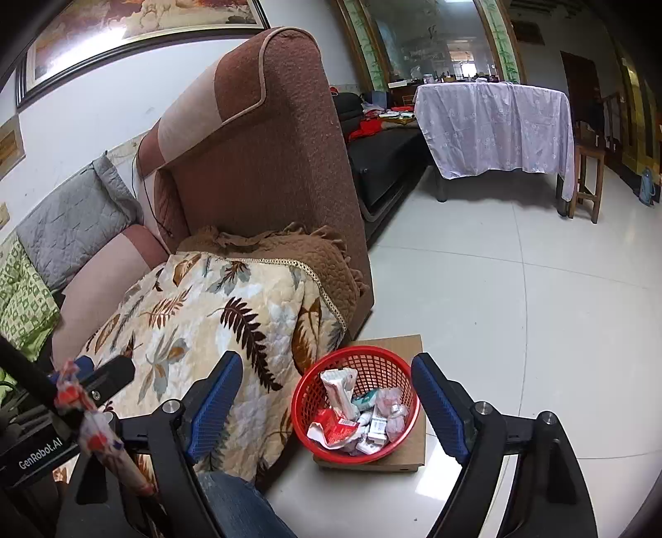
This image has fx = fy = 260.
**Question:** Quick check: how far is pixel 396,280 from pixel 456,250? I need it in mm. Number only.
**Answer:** 343

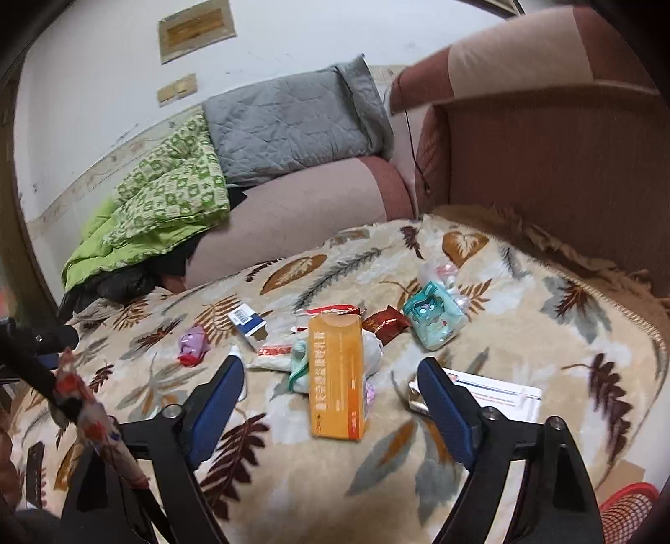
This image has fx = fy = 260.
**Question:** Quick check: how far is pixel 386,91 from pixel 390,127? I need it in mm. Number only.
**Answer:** 288

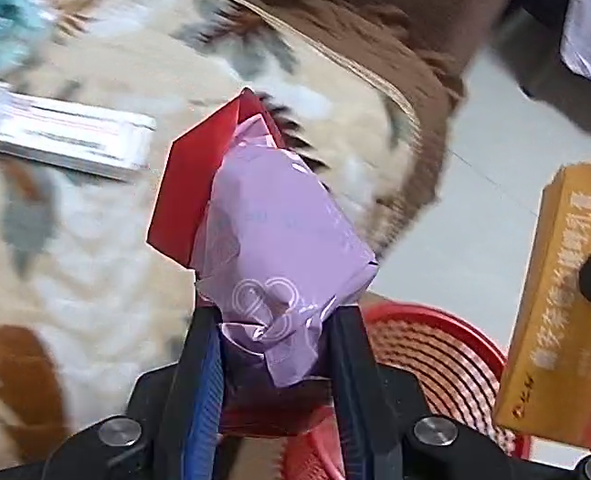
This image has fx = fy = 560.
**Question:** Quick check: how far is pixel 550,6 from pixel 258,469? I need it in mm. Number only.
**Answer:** 2287

